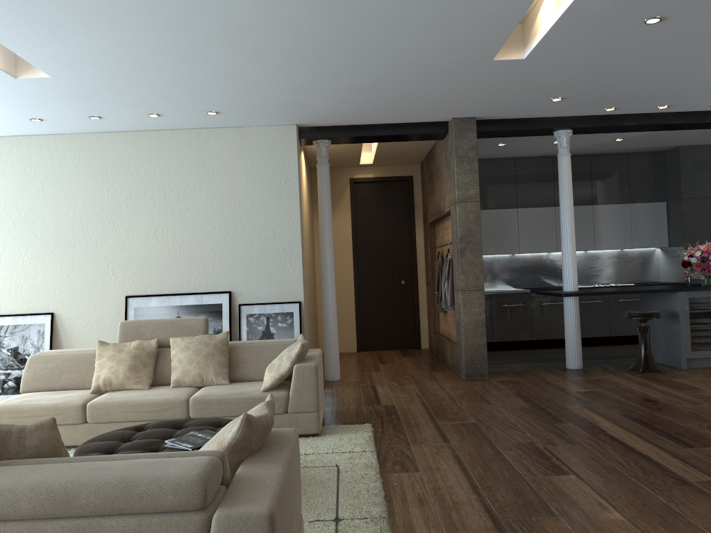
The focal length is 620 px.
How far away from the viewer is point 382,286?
10.0 meters

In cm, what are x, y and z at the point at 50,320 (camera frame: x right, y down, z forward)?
(-341, 61, 688)

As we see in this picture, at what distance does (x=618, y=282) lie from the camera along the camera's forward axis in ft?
32.0

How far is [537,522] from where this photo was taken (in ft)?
9.99

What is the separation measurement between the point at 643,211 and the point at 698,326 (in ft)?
10.3

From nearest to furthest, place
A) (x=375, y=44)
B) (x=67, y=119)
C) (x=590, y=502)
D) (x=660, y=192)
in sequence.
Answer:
(x=590, y=502), (x=375, y=44), (x=67, y=119), (x=660, y=192)

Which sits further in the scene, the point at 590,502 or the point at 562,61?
the point at 562,61

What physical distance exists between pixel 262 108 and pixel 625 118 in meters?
4.32

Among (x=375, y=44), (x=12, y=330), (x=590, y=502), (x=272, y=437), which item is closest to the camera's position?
(x=272, y=437)

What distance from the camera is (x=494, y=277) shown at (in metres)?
10.1

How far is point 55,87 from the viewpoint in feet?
17.4

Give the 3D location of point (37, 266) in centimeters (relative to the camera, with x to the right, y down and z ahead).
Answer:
(-358, 0, 692)

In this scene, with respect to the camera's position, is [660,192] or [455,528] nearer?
[455,528]

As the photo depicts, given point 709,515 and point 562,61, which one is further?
point 562,61

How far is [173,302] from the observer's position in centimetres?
691

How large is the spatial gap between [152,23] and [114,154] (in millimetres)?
3183

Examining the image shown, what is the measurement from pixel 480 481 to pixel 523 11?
308 cm

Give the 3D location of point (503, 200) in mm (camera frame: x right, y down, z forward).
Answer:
(2330, -1047, 9725)

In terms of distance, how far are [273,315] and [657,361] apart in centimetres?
476

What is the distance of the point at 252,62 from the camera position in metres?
4.93

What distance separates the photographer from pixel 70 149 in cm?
694

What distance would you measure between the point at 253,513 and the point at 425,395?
462 cm

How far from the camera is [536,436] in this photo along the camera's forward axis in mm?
4572
